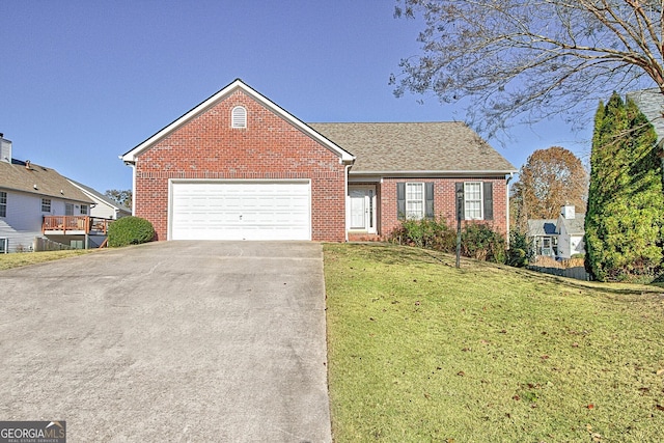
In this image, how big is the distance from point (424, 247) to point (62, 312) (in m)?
12.3

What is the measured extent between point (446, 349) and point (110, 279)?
681 cm

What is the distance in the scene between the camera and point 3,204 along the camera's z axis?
24781 millimetres

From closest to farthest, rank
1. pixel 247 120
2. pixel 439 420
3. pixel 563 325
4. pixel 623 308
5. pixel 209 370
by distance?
pixel 439 420 → pixel 209 370 → pixel 563 325 → pixel 623 308 → pixel 247 120

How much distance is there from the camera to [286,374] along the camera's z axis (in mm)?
4688

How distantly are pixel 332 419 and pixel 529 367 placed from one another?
2.54m

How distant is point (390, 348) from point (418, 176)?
13256 millimetres

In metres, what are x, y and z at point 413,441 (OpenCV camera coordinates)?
(0.69, 1.85, 3.53)

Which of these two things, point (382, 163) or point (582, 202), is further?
point (582, 202)

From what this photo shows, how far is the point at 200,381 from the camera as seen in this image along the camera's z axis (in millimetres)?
4496

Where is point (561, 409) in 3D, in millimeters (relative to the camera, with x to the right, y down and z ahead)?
(2236, 1827, 4078)

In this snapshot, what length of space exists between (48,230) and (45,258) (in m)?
18.7

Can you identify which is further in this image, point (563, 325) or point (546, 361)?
point (563, 325)

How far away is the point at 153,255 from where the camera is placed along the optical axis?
11266 millimetres

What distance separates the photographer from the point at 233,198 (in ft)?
49.8

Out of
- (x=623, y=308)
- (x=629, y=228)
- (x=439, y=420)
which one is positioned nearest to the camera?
(x=439, y=420)

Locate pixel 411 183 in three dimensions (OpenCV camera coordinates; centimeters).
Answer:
(336, -163, 1775)

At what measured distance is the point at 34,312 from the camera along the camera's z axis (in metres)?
6.56

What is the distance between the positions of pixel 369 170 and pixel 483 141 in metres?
7.24

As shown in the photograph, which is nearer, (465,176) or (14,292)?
(14,292)

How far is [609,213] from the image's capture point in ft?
39.5

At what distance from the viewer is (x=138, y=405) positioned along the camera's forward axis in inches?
159

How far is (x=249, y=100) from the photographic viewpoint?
1551cm
